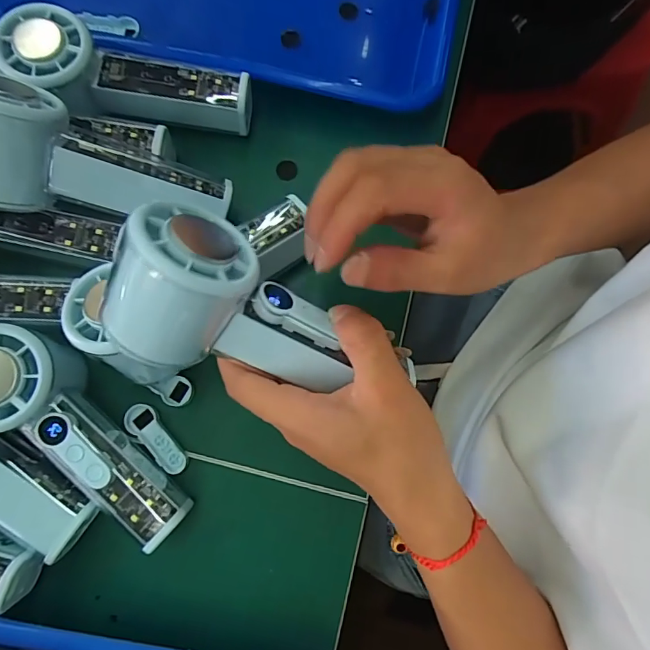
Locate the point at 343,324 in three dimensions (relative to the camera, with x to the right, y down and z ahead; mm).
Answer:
(9, 0, 211)

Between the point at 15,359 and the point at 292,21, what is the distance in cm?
36.9

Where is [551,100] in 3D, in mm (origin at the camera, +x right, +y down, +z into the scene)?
(372, -370, 745)

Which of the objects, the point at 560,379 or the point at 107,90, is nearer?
the point at 560,379

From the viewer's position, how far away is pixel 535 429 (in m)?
0.251

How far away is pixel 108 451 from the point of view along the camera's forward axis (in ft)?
0.821

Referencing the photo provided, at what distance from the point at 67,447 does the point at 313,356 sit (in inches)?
5.71

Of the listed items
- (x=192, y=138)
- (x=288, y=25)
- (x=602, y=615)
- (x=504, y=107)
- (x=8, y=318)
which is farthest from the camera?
(x=504, y=107)

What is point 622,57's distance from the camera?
70.8 centimetres

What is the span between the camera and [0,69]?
26.7cm

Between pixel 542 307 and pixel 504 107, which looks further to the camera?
pixel 504 107

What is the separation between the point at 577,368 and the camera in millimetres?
244

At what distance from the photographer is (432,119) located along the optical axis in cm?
32.2

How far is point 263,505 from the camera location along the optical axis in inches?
11.16

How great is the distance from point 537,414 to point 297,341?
0.476 feet

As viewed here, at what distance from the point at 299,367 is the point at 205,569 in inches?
6.15

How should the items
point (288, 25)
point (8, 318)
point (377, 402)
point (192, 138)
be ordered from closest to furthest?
point (377, 402) < point (8, 318) < point (192, 138) < point (288, 25)

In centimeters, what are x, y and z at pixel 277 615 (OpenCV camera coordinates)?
(-3.0, 18.4, 28.0)

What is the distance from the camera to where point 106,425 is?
0.901 feet

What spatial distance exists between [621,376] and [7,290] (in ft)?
1.114

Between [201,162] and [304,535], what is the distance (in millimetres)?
271

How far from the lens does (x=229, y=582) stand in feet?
0.913

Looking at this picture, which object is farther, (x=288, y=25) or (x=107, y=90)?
(x=288, y=25)
